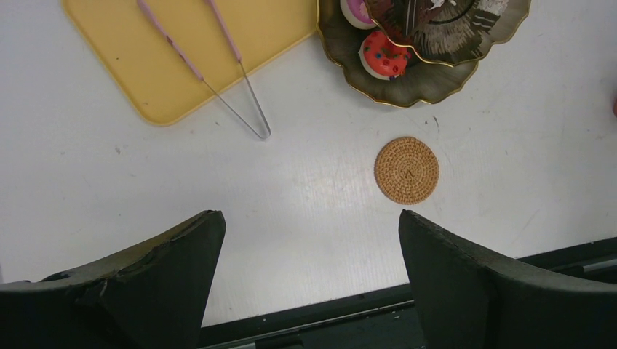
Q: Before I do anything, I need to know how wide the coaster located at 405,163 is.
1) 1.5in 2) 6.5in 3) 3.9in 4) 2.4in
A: 3
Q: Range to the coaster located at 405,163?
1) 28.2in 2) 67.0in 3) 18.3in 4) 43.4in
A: 3
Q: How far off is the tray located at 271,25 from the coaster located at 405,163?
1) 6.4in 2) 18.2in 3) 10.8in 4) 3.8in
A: 3
